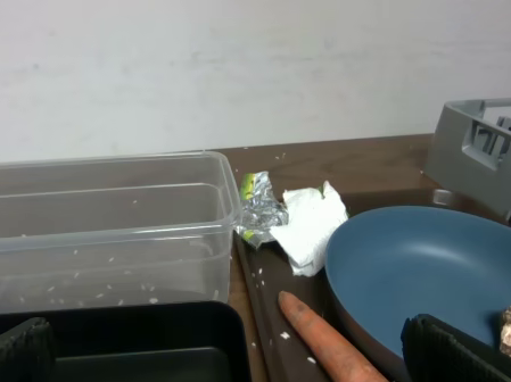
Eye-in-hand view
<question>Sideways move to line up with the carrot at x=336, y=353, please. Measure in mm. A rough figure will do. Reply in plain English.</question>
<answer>That's 72 mm right.</answer>
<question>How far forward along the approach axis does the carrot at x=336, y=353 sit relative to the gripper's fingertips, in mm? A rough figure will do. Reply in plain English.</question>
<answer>109 mm along the approach axis.</answer>
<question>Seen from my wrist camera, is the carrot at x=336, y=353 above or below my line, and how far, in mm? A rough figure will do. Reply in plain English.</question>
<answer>It's 127 mm down.</answer>
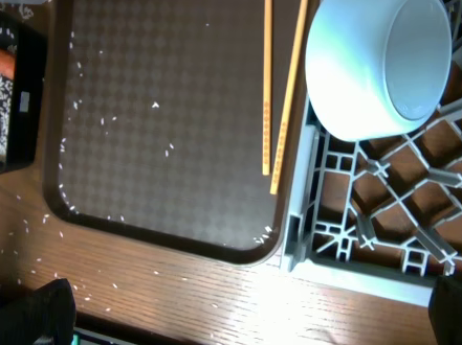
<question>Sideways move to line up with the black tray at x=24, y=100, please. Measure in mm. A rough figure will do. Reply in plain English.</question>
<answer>That's 269 mm left.</answer>
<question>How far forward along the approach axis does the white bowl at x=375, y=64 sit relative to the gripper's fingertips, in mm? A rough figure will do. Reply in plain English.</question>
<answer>143 mm along the approach axis.</answer>
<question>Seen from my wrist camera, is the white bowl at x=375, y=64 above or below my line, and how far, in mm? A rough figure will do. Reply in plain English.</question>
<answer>It's 51 mm up.</answer>
